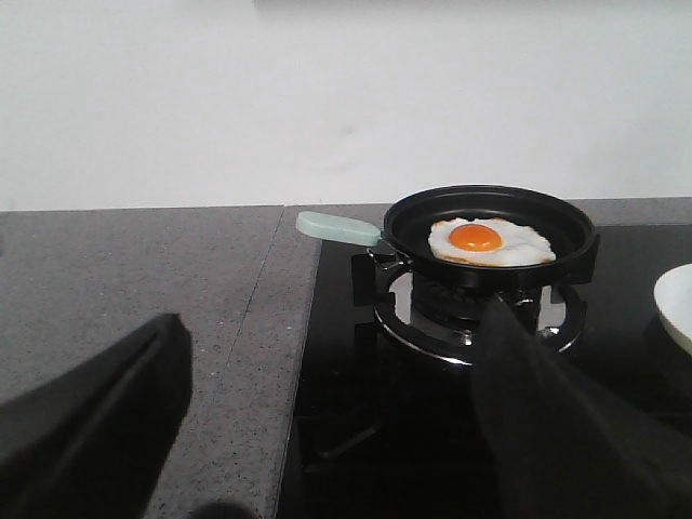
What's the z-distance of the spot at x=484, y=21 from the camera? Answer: The spot at x=484, y=21 sits about 24.8 in away.
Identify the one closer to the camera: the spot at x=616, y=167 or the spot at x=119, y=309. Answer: The nearer one is the spot at x=119, y=309.
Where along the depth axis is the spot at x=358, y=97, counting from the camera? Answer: The depth is 26.5 in.
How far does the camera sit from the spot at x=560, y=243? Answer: 17.7 in from the camera.
